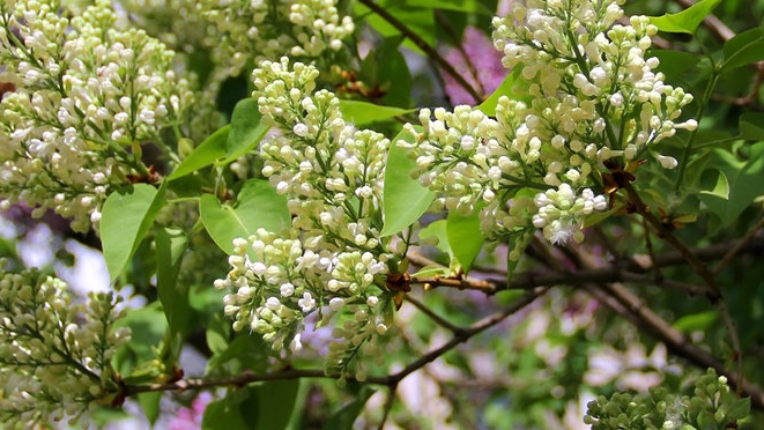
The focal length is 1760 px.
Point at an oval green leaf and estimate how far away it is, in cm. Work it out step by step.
Location: (402, 190)
Opposite edges: (402, 130), (402, 230)
Span in the image = 230 - 130 = 100 px
Physical span ≈ 3.3 cm
Depth = focal length · physical span / span in the image = 1760 · 3.3 / 100 = 58.1 cm
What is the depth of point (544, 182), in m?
0.57
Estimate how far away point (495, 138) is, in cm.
57.1
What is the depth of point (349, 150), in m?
0.59
